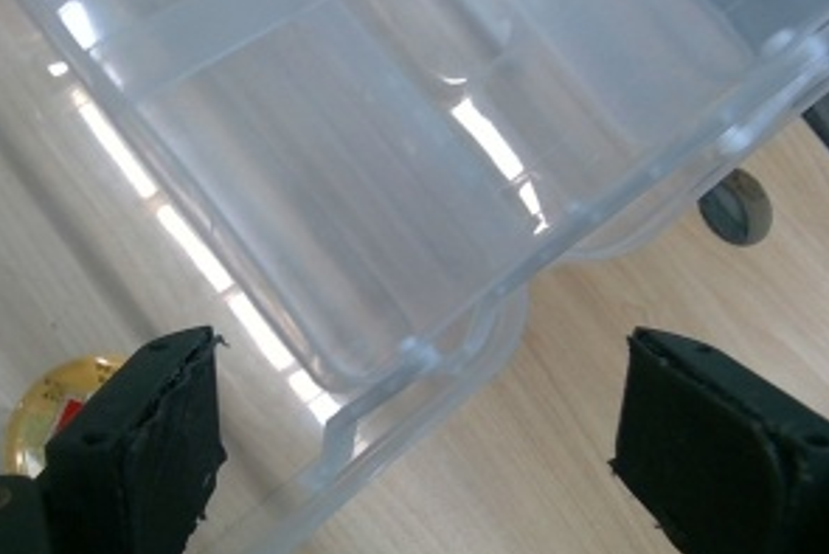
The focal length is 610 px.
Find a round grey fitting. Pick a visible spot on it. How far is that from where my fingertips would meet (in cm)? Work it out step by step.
Where the fingertips would meet: at (415, 361), depth ≈ 11.2 cm
Round grey fitting: at (737, 206), depth ≈ 35.0 cm
Forward = object depth - fingertip depth = 35.0 - 11.2 = 23.8 cm
Right of the fingertips ≈ 20.5 cm
Down from the fingertips ≈ -7.5 cm
Distance = √(forward² + right² + down²) = √(23.8² + 20.5² + (-7.5)²) = 32.3 cm
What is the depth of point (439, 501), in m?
0.28
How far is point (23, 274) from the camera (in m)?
0.26
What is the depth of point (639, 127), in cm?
34.8
